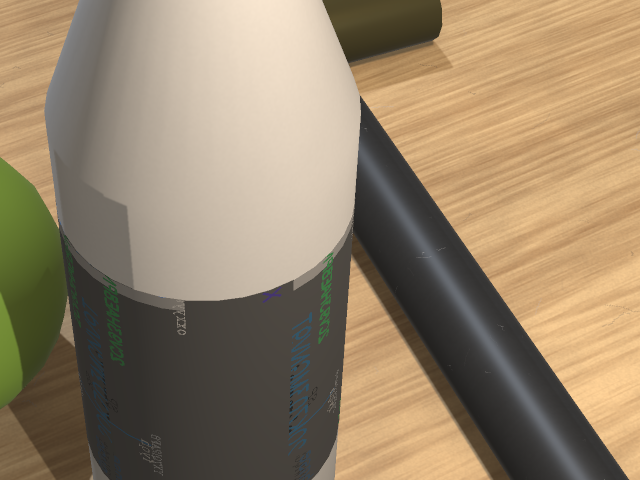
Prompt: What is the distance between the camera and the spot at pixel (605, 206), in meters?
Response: 0.466 m.

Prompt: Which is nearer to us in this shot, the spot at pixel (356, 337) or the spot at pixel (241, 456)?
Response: The spot at pixel (241, 456).

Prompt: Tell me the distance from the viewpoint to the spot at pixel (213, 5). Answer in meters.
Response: 0.248 m.

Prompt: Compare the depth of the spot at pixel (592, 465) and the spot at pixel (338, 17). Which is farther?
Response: The spot at pixel (338, 17).

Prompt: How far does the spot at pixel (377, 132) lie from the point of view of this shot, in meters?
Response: 0.450 m.

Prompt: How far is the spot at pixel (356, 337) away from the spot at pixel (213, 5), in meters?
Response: 0.192 m.

